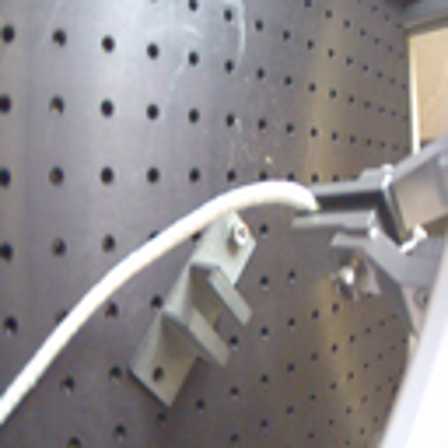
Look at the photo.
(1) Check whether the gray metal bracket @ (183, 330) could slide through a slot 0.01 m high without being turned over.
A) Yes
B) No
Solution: B
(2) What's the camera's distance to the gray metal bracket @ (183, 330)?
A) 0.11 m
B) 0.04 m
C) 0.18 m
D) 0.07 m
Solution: C
